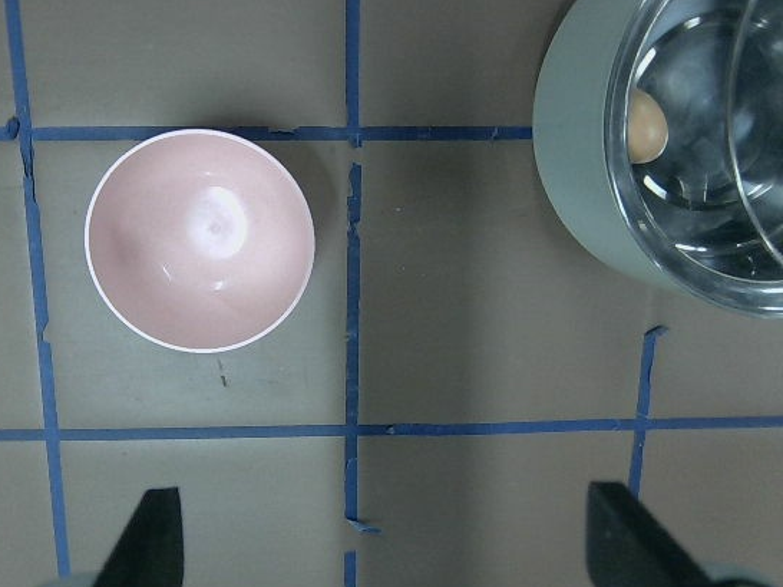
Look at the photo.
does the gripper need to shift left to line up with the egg no
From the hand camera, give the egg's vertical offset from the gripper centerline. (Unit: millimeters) up by 119 mm
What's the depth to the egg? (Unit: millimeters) roughly 430 mm
